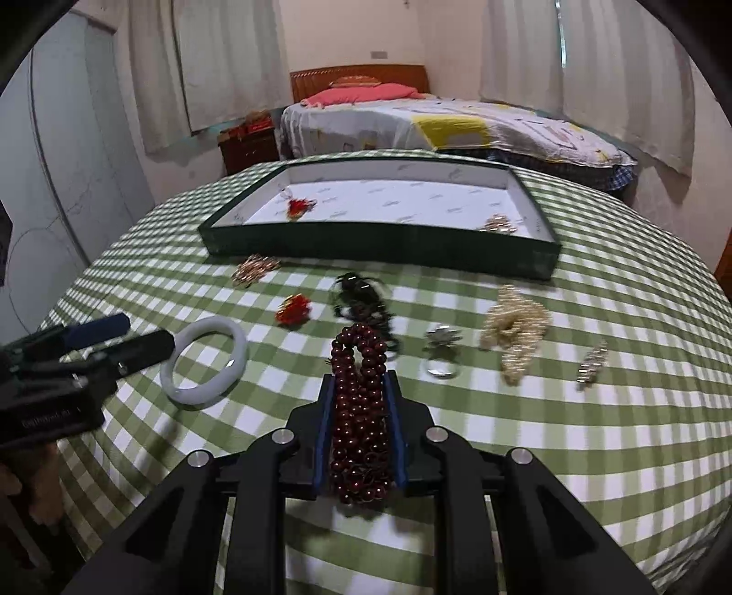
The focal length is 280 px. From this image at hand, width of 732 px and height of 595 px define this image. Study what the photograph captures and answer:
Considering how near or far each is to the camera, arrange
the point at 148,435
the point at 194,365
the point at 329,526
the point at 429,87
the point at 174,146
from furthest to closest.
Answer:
the point at 429,87, the point at 174,146, the point at 194,365, the point at 148,435, the point at 329,526

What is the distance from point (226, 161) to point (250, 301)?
7.173 feet

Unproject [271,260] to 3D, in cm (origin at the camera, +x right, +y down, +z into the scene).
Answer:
(-7.6, -4.7, 23.6)

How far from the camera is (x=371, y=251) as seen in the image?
21.5 centimetres

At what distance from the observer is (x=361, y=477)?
8.9cm

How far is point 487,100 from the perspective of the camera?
152.6cm

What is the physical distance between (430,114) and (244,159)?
1800 mm

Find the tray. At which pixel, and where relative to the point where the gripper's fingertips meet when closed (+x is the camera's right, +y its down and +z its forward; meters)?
[540, 229], offset (0.163, -0.112, 0.076)

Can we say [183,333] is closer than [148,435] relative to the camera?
No

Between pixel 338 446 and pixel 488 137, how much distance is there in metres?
0.755

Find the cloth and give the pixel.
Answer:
(595, 458)

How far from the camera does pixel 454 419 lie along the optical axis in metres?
0.125

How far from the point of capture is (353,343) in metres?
0.131

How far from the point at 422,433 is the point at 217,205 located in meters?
0.453

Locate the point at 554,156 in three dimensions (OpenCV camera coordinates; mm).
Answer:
(646, -514, 640)

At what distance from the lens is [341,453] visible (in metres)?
0.097

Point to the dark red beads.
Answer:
(359, 412)

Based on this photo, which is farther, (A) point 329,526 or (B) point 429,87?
(B) point 429,87

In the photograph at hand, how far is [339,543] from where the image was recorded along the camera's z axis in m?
0.087

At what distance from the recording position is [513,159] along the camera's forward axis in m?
0.614
